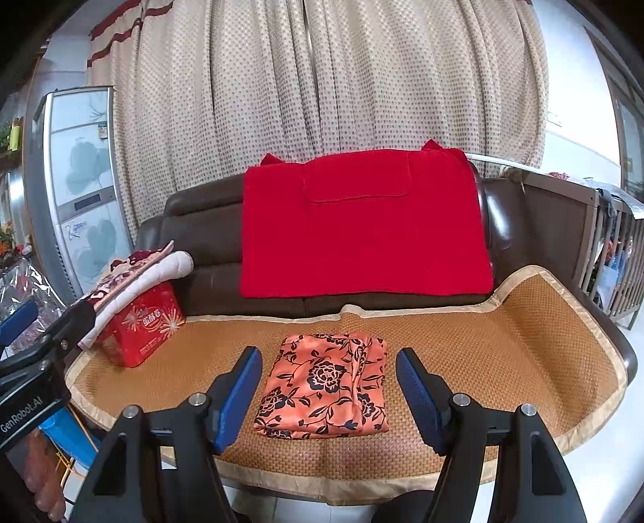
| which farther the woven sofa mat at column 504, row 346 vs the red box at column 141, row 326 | the red box |
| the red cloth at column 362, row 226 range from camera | 78.3 cm |
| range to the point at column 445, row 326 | 63.9 cm |
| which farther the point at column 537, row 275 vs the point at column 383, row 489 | the point at column 537, row 275 |
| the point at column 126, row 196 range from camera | 102.8 cm |
